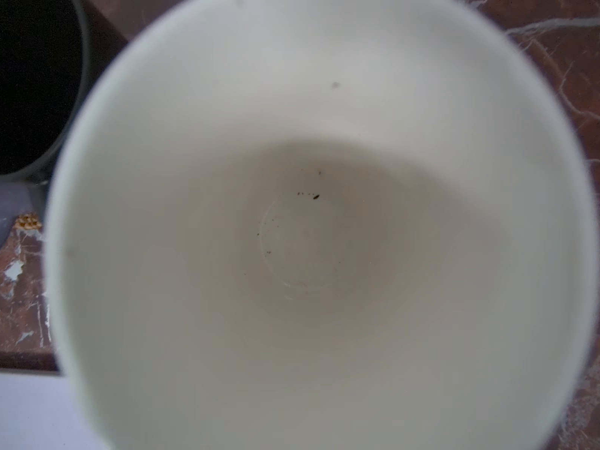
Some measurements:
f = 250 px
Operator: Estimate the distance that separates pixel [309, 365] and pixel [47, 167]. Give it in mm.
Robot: Roughly 124 mm in a straight line.
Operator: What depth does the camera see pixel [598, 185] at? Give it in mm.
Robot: Roughly 173 mm.
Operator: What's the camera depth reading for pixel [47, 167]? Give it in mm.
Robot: Looks like 102 mm.
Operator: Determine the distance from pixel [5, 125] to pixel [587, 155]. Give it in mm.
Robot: About 351 mm, straight-line.
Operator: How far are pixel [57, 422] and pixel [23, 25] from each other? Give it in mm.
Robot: Just about 287 mm.
